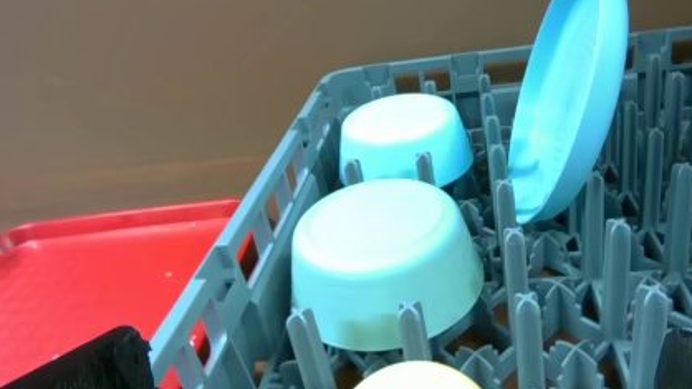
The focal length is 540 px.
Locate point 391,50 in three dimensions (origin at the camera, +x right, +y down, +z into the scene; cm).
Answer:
(5.1, -15.9, 58.2)

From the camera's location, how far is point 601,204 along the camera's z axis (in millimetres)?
317

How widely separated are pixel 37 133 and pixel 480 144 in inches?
22.04

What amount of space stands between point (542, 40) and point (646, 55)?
0.168 metres

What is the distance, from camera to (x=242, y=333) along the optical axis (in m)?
0.319

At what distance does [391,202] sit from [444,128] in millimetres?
118

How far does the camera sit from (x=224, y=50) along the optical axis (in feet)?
2.021

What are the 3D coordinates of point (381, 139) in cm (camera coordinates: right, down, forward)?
(2.9, -4.3, 41.6)

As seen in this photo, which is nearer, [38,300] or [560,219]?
[560,219]

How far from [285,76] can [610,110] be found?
1.351 ft

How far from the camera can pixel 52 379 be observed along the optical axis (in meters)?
0.077

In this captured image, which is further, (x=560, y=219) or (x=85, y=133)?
(x=85, y=133)

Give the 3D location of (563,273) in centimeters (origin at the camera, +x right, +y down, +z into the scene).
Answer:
(15.3, 5.6, 36.7)

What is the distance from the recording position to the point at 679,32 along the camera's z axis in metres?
0.487

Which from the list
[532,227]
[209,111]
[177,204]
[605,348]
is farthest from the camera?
[209,111]

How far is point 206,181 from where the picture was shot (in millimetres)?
640

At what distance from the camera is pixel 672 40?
491 millimetres

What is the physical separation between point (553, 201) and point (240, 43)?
1.382 ft

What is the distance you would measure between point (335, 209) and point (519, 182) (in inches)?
6.84

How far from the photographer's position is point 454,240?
29.6cm

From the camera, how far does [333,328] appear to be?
0.292 meters

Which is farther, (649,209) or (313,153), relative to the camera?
(313,153)

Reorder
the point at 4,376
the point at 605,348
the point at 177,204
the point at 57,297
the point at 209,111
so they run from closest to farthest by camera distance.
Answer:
1. the point at 605,348
2. the point at 4,376
3. the point at 57,297
4. the point at 177,204
5. the point at 209,111
